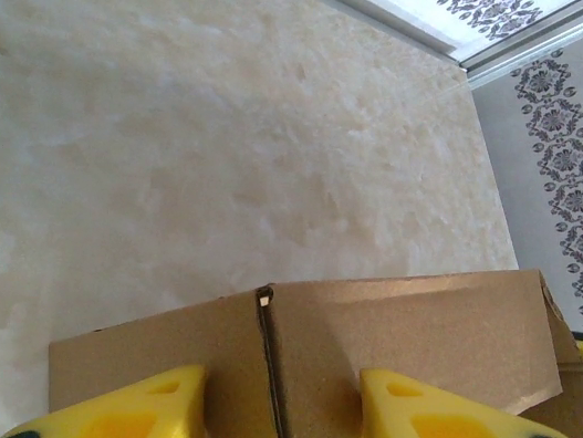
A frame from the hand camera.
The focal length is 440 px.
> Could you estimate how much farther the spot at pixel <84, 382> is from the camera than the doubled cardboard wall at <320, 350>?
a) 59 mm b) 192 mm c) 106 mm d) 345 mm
a
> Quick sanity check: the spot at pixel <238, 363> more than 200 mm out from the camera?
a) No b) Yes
a
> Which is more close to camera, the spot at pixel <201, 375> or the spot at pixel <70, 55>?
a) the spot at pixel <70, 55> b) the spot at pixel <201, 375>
b
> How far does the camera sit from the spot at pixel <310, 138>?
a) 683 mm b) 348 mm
b
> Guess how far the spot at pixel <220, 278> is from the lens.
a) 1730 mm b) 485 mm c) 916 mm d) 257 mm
d
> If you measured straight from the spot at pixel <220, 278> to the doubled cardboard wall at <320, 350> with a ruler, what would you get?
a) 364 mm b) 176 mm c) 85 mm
b
